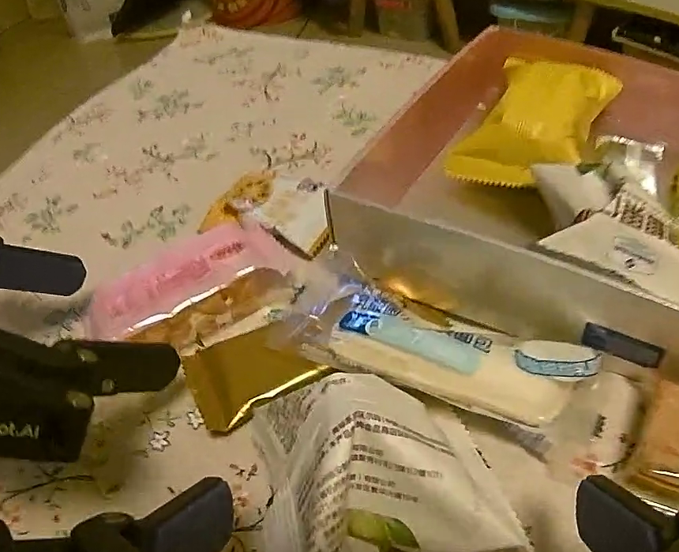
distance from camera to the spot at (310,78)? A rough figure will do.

About 16 in

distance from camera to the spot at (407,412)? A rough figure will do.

About 7 in

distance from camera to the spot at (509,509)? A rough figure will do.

About 6 in

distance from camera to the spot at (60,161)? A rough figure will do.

About 15 in

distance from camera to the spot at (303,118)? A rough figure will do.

About 15 in

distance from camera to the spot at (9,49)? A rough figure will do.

About 66 in

